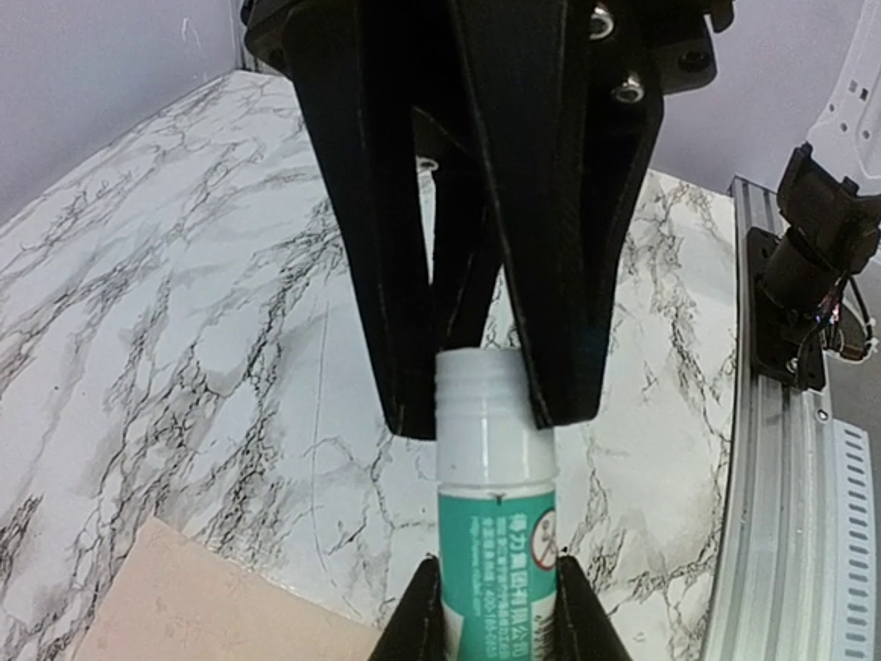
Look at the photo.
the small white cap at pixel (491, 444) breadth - 1.5 centimetres
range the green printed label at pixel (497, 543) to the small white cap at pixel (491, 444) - 1.5 centimetres
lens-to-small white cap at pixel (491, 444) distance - 7.3 centimetres
